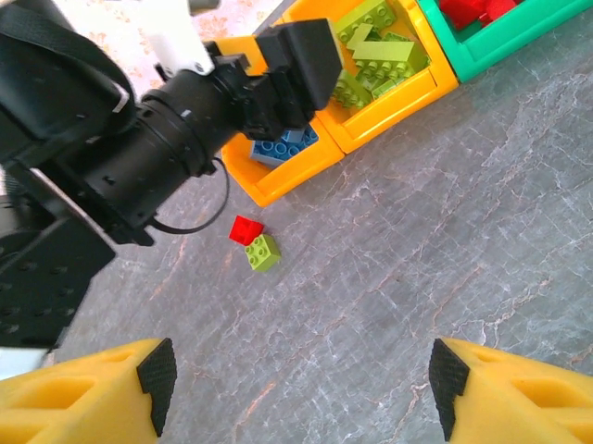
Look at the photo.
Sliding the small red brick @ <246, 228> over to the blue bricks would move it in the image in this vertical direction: up.
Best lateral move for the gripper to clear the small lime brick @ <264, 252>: right.
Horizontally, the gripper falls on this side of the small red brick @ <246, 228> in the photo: right
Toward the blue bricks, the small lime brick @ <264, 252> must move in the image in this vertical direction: up.
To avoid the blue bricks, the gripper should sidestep right.
